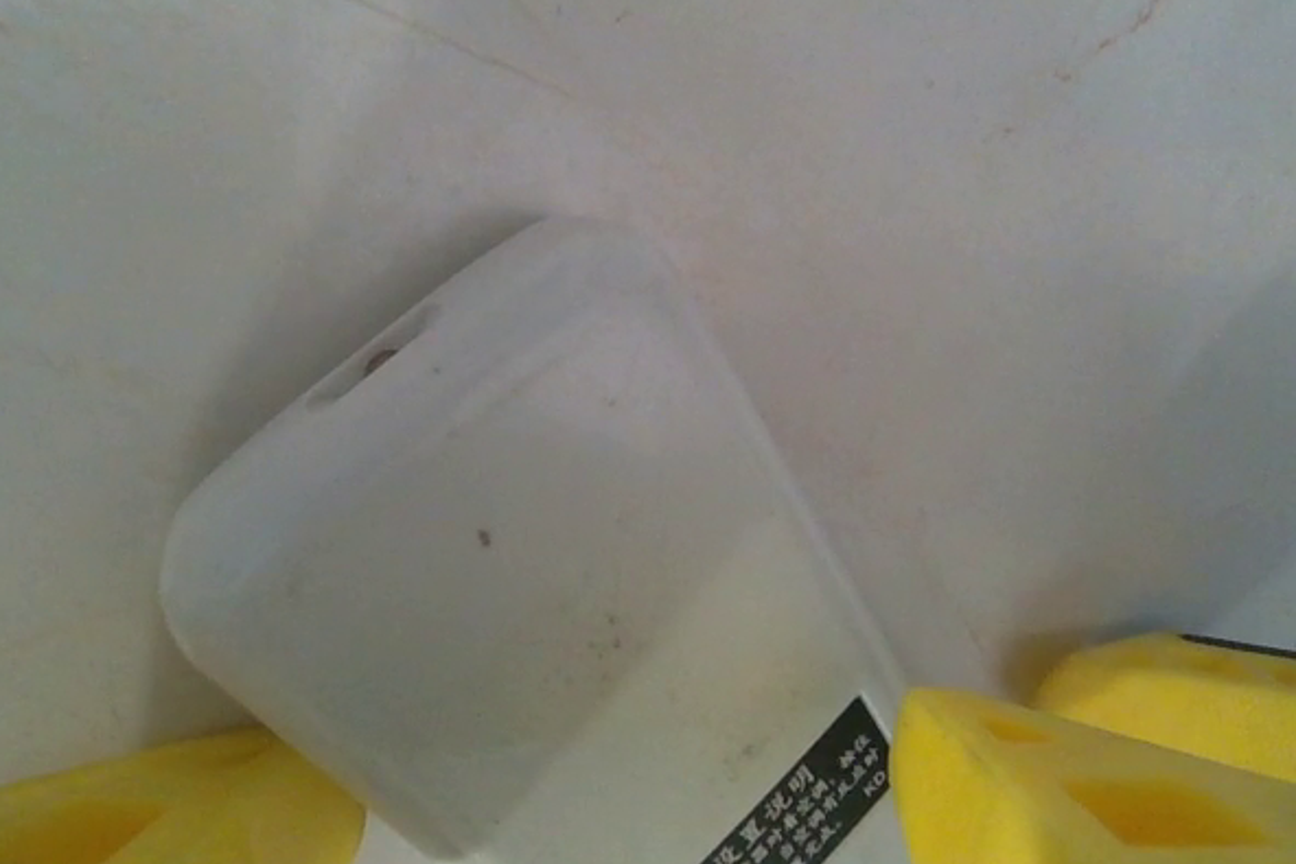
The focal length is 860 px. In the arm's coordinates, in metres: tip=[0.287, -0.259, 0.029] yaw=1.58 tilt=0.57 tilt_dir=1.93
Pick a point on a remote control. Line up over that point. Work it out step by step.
Remote control: at (552, 637)
Going straight down, the gripper lands at: (610, 734)
Gap right in the image ≈ -0.010 m
Gap up in the image ≈ 0.018 m
Image right, in the arm's axes = (cos(yaw), sin(yaw)) = (cos(1.58), sin(1.58)) = (-0.009, 1.000)
Image up, in the arm's axes = (-sin(yaw), cos(yaw)) = (-1.000, -0.009)
Move = gap right × image right + gap up × image up = -0.010 × (-0.009, 1.000) + 0.018 × (-1.000, -0.009) = (-0.018, -0.010) m
Goal = tip + move = (0.287, -0.259) + (-0.018, -0.010) = (0.269, -0.269) m
Length of the move = √((-0.018)² + (-0.010)²) = 0.021 m
Already lined up (within 0.02 m)? 0.021 ≥ 0.02, so no
